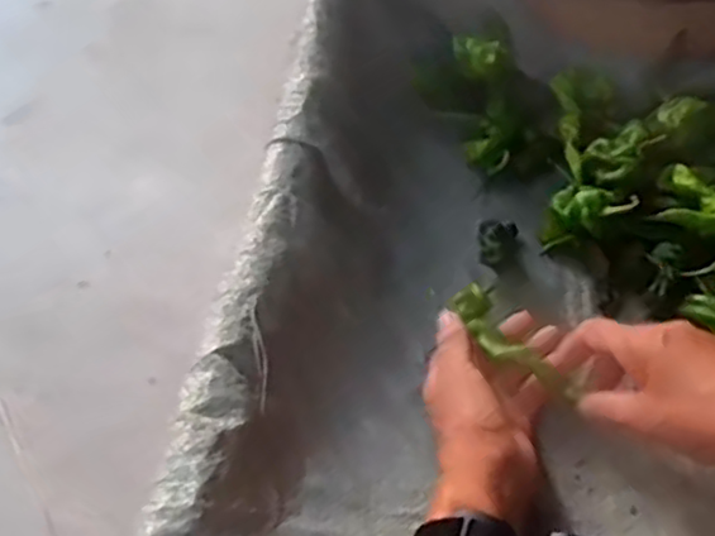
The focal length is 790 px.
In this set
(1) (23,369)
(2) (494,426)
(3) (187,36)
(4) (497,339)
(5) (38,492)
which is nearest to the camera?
(2) (494,426)

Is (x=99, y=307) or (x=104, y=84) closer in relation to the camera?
(x=99, y=307)

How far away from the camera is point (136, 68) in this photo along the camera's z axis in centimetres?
157.5

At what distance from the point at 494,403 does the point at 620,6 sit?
41.0 cm

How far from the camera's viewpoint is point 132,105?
1.483 m

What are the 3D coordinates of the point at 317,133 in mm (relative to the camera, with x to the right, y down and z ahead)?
(-29, -98, 574)

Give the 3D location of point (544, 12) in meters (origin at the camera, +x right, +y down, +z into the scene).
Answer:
(0.163, -0.223, 0.693)

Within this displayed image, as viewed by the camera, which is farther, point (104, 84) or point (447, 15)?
point (104, 84)

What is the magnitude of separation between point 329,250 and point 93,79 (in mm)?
1165

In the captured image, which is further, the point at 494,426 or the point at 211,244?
the point at 211,244

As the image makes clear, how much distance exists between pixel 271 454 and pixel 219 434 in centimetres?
3.7

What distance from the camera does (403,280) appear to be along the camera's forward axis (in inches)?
23.59

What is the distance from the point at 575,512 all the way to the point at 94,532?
0.612m

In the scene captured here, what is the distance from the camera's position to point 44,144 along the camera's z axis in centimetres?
141.5

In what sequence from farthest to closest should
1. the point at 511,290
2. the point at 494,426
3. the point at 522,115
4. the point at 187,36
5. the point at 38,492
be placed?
the point at 187,36
the point at 38,492
the point at 522,115
the point at 511,290
the point at 494,426

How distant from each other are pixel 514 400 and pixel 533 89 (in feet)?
0.993

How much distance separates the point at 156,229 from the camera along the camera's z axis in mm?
1217

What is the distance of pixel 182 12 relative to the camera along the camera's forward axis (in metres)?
1.720

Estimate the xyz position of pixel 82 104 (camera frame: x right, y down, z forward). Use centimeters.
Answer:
(-52.1, -31.1, 148.7)

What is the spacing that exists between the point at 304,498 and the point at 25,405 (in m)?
0.686

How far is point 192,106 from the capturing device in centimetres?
143.4

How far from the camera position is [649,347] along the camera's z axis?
44.2 cm

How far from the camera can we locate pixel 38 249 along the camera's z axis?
1.235m
